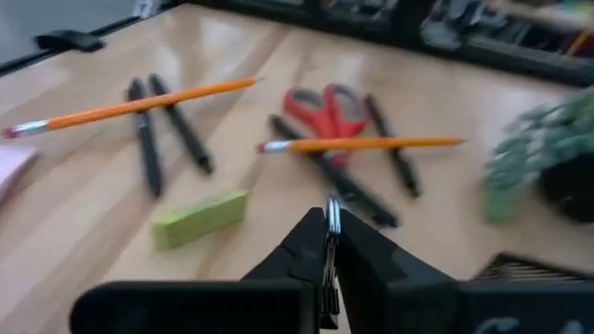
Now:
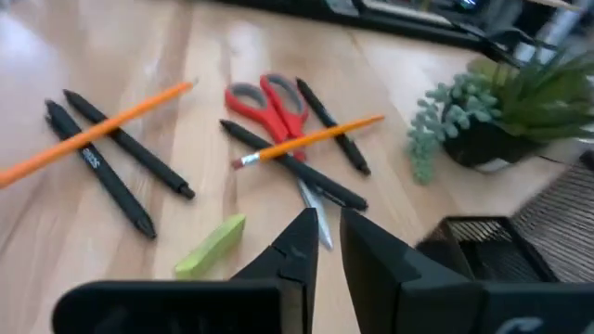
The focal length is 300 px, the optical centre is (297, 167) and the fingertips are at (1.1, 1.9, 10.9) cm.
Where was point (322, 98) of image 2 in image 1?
[391, 115]
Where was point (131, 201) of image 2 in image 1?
[153, 160]
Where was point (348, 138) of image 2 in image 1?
[406, 153]
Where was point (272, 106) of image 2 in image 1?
[328, 110]
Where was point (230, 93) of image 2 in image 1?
[291, 94]
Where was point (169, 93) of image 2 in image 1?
[231, 84]
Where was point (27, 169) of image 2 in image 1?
[85, 118]
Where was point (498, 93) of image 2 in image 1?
out of view
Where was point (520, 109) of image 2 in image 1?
out of view
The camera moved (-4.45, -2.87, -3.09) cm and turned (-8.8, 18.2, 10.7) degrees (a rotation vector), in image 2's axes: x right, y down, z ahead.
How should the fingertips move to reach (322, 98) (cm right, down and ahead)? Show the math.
In image 1: (391, 115)
Lens distortion: small
Without the rotation = (391, 115) rotated by (8.8, -18.2, -10.7) degrees = (279, 61)
Parallax in x = 279 - 322 = -43 px
Pixels from centre = 279 - 297 = -18 px
Depth = (focal length * move right - pixels from centre * move ahead) / parallax = (300 * (-4.45) - (-18) * (-3.09)) / (-43) = (-1335 - 55.62) / (-43) = -1390.62 / (-43) = 32.3 cm
Right of the camera = (x - centre x) * depth / focal length = (322 - 297) * 32.3 / 300 = 2.7 cm
Down from the camera = (y - centre y) * depth / focal length = (98 - 167) * 32.3 / 300 = -7.4 cm
From the fingertips = (right, down, depth) - fingertips = (2.7, -7.4, 32.3) - (1.1, 1.9, 10.9) = (1.6, -9.3, 21.4) cm
Would closing now pinch that exact spot? no
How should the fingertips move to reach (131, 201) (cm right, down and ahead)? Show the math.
In image 1: (153, 160)
Lens distortion: small
Without the rotation = (153, 160) rotated by (8.8, -18.2, -10.7) degrees = (4, 150)
Parallax in x = 4 - 131 = -127 px
Pixels from centre = 4 - 297 = -293 px
Depth = (focal length * move right - pixels from centre * move ahead) / parallax = (300 * (-4.45) - (-293) * (-3.09)) / (-127) = (-1335 - 905.37) / (-127) = -2240.37 / (-127) = 17.6 cm
Right of the camera: about -9.9 cm
Down from the camera: about 2.0 cm
From the fingertips = (right, down, depth) - fingertips = (-9.9, 2.0, 17.6) - (1.1, 1.9, 10.9) = (-11.0, 0.1, 6.7) cm
Would closing now pinch that exact spot? no
